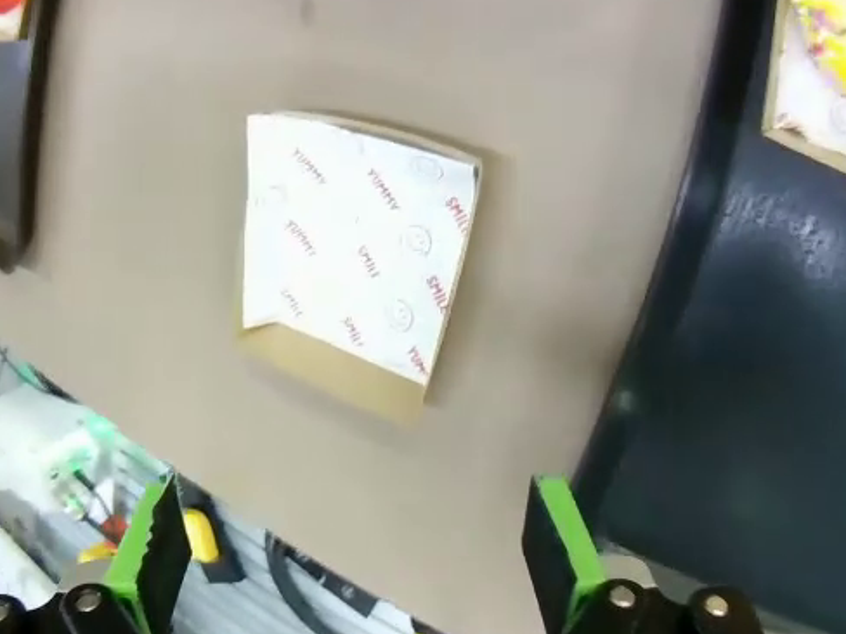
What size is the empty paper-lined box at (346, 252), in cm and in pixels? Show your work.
Actual span ≈ 15.0 cm
Edges: (322, 389), (369, 123)
Apparent span = √((369 − 322)² + (389 − 123)²) = 270 px
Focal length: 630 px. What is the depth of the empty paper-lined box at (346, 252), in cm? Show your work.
Depth = focal length × actual span ÷ apparent span = 630 × 15.0 ÷ 270 = 35.0 cm
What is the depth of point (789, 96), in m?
0.196
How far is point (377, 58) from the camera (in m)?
0.315
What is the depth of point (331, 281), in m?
0.357
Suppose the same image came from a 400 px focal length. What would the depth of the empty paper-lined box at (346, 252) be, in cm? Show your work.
Depth = focal length × actual span ÷ apparent span = 400 × 15.0 ÷ 270 = 22.2 cm
